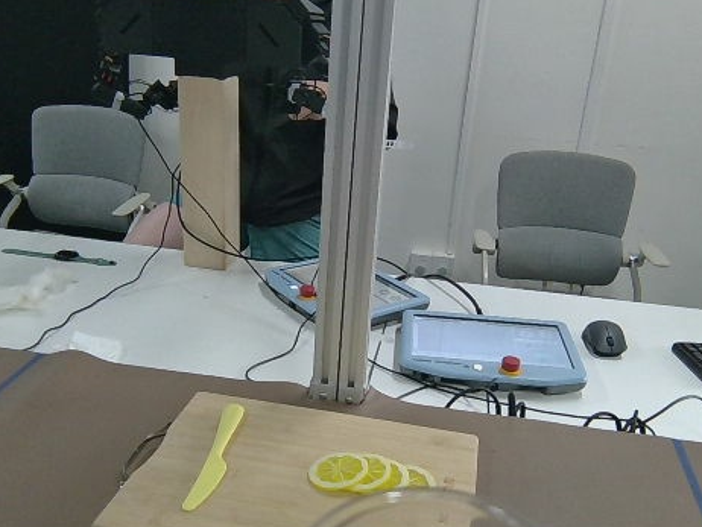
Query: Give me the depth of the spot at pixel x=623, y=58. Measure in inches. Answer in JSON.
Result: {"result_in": 96.4}
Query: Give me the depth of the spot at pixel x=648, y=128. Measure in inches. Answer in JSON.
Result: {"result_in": 99.0}
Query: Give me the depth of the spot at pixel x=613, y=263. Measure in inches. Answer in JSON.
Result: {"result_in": 88.9}
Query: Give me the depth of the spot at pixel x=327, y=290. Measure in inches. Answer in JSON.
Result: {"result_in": 31.1}
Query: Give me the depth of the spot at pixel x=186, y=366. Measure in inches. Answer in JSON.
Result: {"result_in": 44.0}
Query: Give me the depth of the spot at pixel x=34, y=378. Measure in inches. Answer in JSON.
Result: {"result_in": 33.8}
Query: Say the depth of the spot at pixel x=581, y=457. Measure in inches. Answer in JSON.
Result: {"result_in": 30.2}
